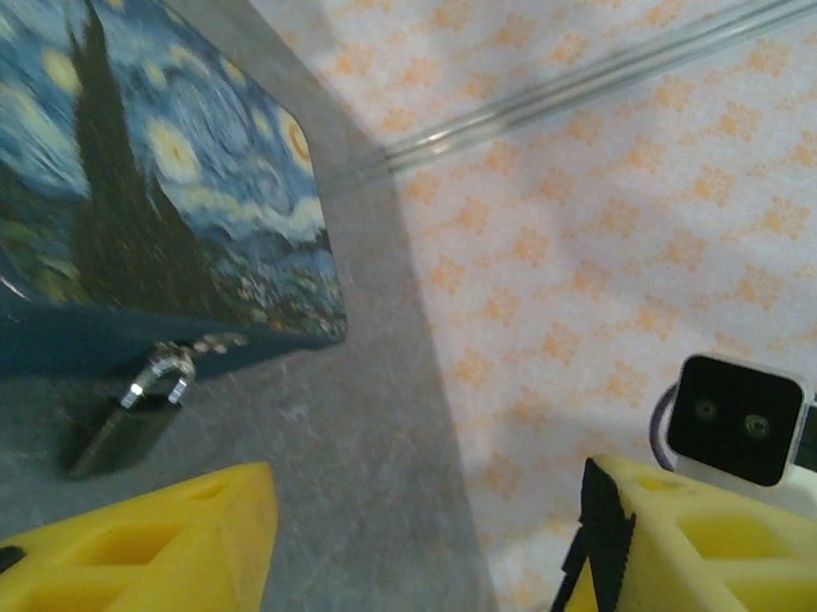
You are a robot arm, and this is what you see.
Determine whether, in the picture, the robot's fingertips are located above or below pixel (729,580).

above

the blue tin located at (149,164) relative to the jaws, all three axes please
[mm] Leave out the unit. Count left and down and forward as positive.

(88, -35, 93)

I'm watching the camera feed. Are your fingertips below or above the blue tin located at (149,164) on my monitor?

below

